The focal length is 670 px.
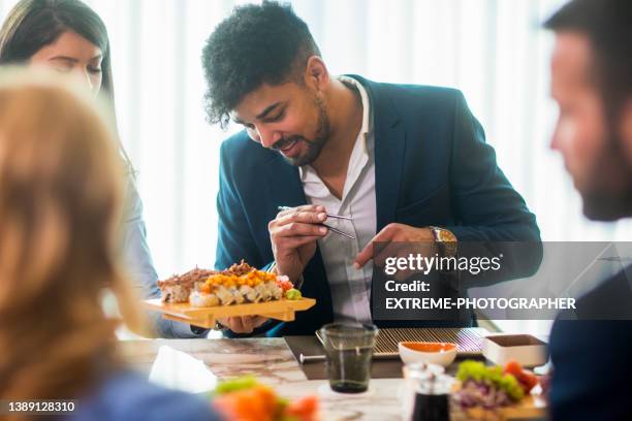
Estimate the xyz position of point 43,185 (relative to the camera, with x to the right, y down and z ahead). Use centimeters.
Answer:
(-23, -2, 57)

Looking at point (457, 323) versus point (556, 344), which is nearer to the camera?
point (556, 344)

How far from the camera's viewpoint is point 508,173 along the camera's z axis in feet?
10.4

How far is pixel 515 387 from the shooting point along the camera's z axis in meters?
1.04

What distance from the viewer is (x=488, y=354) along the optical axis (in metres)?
1.32

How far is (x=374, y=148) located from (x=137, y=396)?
5.16 ft

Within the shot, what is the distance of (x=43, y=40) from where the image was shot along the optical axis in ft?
5.71

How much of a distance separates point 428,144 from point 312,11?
3.63 feet

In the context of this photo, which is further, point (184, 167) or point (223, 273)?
point (184, 167)

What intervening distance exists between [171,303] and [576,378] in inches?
39.2

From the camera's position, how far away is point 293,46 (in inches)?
76.5

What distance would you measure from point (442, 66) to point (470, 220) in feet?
4.03

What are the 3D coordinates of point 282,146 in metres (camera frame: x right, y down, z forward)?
(-0.10, -0.18, 1.92)

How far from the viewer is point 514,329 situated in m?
3.16

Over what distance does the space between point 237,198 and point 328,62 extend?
3.44ft

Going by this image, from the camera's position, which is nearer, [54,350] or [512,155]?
[54,350]

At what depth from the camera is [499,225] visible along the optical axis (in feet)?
6.37

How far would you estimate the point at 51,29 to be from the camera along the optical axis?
68.9 inches

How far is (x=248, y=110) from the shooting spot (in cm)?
186

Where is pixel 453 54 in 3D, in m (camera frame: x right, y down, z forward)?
(0.63, -0.71, 3.05)

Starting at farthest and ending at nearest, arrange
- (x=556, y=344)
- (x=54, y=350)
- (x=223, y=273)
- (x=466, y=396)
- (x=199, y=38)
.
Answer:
(x=199, y=38) → (x=223, y=273) → (x=466, y=396) → (x=556, y=344) → (x=54, y=350)

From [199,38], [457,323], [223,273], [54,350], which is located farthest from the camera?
[199,38]

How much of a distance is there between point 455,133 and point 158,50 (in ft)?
4.53
